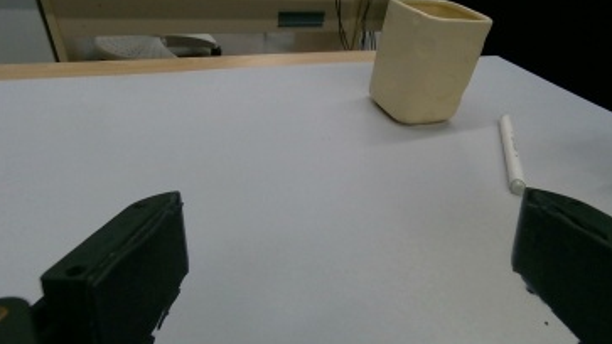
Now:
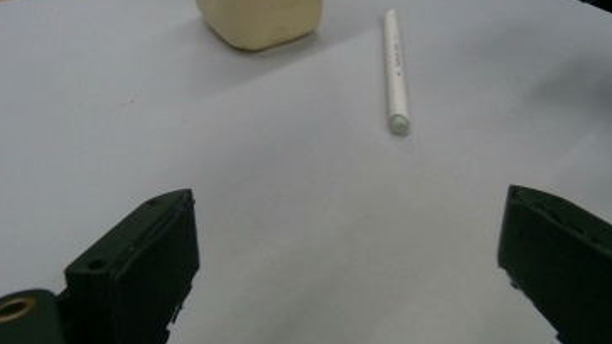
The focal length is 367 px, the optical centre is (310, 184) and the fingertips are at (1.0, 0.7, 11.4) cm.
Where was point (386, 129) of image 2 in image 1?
[507, 189]
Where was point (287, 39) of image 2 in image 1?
[431, 121]
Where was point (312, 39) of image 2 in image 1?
[447, 125]
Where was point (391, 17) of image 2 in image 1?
[507, 120]
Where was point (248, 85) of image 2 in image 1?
[404, 144]
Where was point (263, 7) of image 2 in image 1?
[425, 96]
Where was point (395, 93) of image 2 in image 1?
[514, 167]
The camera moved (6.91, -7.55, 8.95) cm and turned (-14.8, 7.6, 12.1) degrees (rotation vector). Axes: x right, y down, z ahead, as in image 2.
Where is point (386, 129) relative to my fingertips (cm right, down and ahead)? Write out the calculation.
Match in image 1: (507, 189)
Lens distortion: small
Corrected for the turn = (507, 189) rotated by (14.8, -7.6, -12.1) degrees = (442, 59)
Shift in y = 59 − 129 = -70 px
Pixels from centre = 59 − 184 = -125 px
Depth = (focal length × move down − pixels from centre × move ahead) ÷ shift = (367 × (-7.55) − (-125) × 8.95) ÷ (-70) = (-2770.85 − (-1118.75)) ÷ (-70) = -1652.1 ÷ (-70) = 23.6 cm
Right of the camera = (x − centre x) × depth ÷ focal length = (386 − 310) × 23.6 ÷ 367 = 4.9 cm
Down from the camera = (y − centre y) × depth ÷ focal length = (129 − 184) × 23.6 ÷ 367 = -3.5 cm
Offset = (right, down, depth) − fingertips = (4.9, -3.5, 23.6) − (1.0, 0.7, 11.4) = (3.9, -4.2, 12.2) cm
Between the fingers? no
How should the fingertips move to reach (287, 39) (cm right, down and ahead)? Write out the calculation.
Match in image 1: (431, 121)
Lens distortion: small
Corrected for the turn = (431, 121) rotated by (14.8, -7.6, -12.1) degrees = (360, 0)
Shift in x = 360 − 287 = 73 px
Pixels from centre = 360 − 310 = 50 px
Depth = (focal length × move right − pixels from centre × move ahead) ÷ shift = (367 × 6.91 − 50 × 8.95) ÷ 73 = (2535.97 − 447.5) ÷ 73 = 2088.47 ÷ 73 = 28.6 cm
Right of the camera = (x − centre x) × depth ÷ focal length = (287 − 310) × 28.6 ÷ 367 = -1.8 cm
Down from the camera = (y − centre y) × depth ÷ focal length = (39 − 184) × 28.6 ÷ 367 = -11.3 cm
Offset = (right, down, depth) − fingertips = (-1.8, -11.3, 28.6) − (1.0, 0.7, 11.4) = (-2.8, -12.0, 17.2) cm
Between the fingers? no
